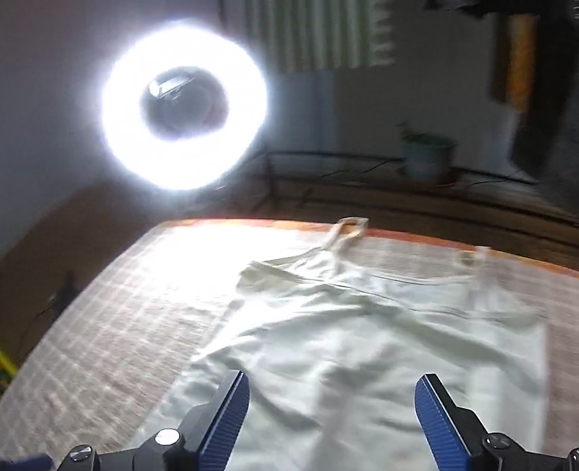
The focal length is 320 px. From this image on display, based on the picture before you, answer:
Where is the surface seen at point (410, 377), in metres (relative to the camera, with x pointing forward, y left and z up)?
(0.246, -0.107, -0.124)

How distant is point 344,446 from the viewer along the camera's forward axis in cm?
20.3

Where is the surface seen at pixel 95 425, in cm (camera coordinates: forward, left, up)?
(26.2, 23.0, -19.8)

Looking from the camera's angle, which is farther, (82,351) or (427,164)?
(427,164)

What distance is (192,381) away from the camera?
0.29m

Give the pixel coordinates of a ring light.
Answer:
(183,104)

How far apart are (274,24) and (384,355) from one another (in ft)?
2.85

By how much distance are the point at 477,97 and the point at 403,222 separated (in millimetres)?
648

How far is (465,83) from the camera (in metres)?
1.05

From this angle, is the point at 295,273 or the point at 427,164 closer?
the point at 295,273

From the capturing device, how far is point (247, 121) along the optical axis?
53.9 centimetres

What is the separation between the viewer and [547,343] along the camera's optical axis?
24.0 centimetres

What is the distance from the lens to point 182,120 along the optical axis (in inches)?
19.67

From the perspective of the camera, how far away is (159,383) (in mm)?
302

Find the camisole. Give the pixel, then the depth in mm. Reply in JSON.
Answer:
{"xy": [366, 377], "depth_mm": 255}

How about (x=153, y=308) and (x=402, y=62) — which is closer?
(x=153, y=308)

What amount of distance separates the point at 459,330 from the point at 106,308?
50.2cm

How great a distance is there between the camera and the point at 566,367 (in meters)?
0.21

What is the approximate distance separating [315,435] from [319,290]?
0.581ft
